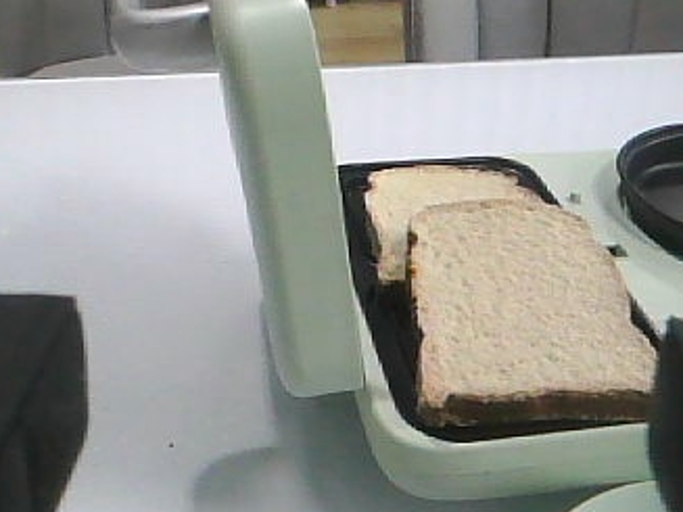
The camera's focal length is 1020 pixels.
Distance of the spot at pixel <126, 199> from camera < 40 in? yes
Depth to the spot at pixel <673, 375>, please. It's roughly 104 mm from the lens.
